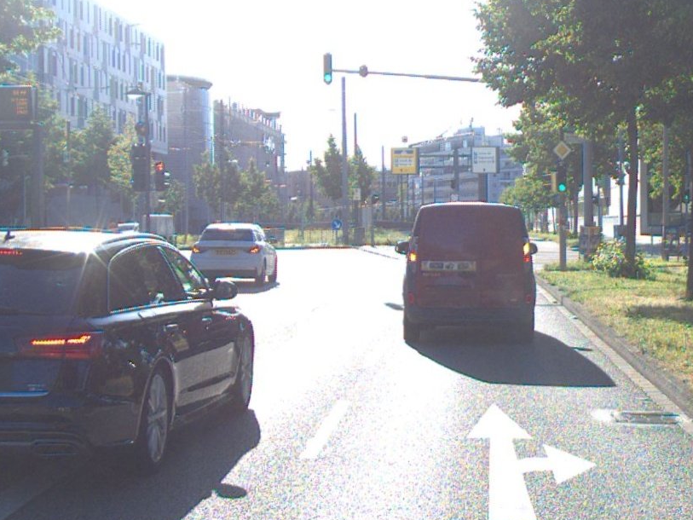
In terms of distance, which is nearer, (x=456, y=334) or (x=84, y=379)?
(x=84, y=379)

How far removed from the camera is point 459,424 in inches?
448

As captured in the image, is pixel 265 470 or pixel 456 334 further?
pixel 456 334

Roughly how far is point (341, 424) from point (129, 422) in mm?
3456

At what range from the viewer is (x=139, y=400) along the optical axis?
843 centimetres

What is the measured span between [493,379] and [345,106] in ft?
211

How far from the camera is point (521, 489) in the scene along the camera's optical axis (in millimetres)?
8379

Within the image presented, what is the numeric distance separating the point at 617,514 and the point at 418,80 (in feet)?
110

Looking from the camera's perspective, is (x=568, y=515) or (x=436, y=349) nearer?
(x=568, y=515)

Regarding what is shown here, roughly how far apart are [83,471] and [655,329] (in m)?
12.2

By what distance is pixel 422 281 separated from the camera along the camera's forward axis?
56.9 feet

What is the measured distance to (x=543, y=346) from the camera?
18375 millimetres

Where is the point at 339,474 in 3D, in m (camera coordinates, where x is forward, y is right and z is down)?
(9.07, -0.03, 1.33)

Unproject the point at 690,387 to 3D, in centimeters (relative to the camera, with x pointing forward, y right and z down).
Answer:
(1252, 318, 113)

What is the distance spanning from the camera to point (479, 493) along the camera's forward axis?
829 centimetres

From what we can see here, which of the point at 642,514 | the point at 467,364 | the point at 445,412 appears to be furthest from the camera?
the point at 467,364

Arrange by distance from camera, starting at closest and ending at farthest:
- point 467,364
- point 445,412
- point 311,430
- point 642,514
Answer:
point 642,514 < point 311,430 < point 445,412 < point 467,364

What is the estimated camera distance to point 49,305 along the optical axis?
7.29 m

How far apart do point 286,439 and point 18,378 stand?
355cm

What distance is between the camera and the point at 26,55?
83.8ft

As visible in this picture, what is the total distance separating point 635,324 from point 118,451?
41.1 feet

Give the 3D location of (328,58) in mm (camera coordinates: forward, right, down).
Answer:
(40443, -500, -5614)

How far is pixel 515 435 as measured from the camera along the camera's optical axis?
10719 millimetres
